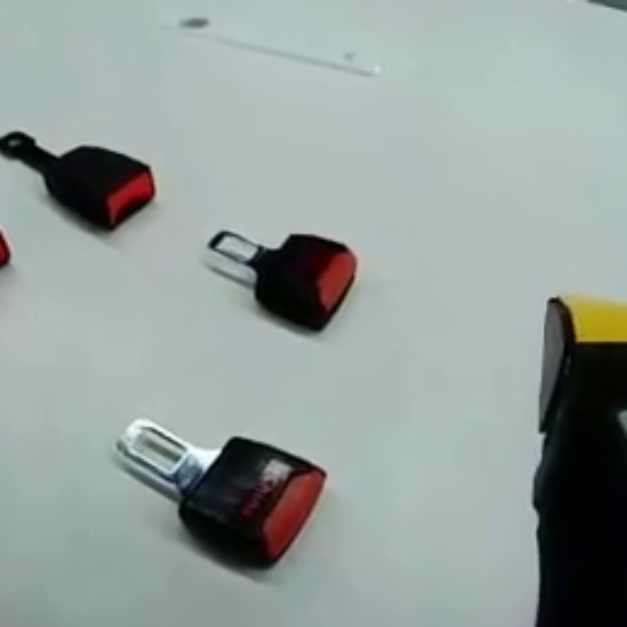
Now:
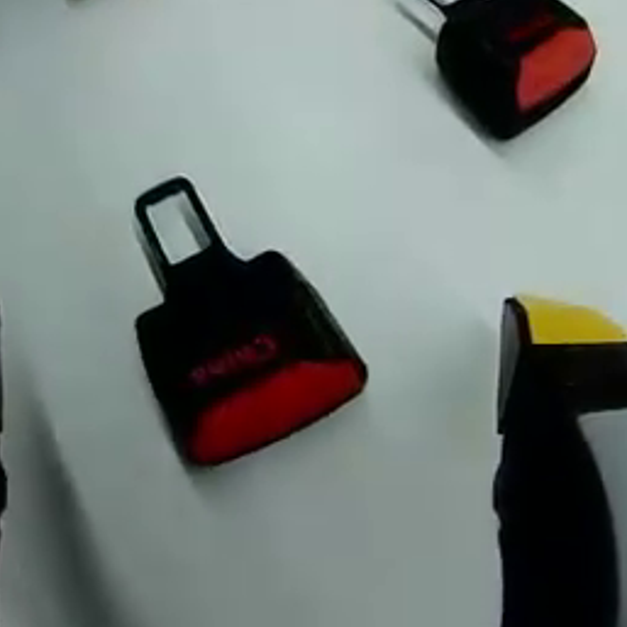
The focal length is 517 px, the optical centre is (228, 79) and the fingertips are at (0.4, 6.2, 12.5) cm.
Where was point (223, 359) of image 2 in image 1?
[263, 482]
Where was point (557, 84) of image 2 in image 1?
[340, 291]
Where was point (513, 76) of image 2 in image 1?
[316, 295]
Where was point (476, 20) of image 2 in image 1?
[278, 266]
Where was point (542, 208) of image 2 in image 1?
[352, 386]
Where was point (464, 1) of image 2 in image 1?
[260, 255]
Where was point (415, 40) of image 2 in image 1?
[234, 289]
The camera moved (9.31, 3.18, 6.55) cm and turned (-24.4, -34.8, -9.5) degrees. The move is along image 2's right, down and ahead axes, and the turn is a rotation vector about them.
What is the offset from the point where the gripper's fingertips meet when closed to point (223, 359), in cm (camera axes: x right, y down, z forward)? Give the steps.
In image 1: (263, 482)
Lens distortion: too large to triangulate
Depth by eye ≈ 11.5 cm
Right of the camera ≈ -0.1 cm
Down from the camera ≈ 7.0 cm
From the fingertips = (right, down, depth) - fingertips = (-0.1, 7.0, 11.5) - (0.4, 6.2, 12.5) = (-0.5, 0.8, -1.0) cm
Would the fingertips close on that exact spot? yes
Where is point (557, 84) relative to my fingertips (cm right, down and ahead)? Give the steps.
In image 1: (340, 291)
Lens distortion: too large to triangulate
Depth by eye ≈ 15.5 cm
Right of the camera ≈ 11.5 cm
Down from the camera ≈ 0.2 cm
From the fingertips = (right, down, depth) - fingertips = (11.5, 0.2, 15.5) - (0.4, 6.2, 12.5) = (11.1, -6.0, 3.0) cm
Would the fingertips close on that exact spot? no
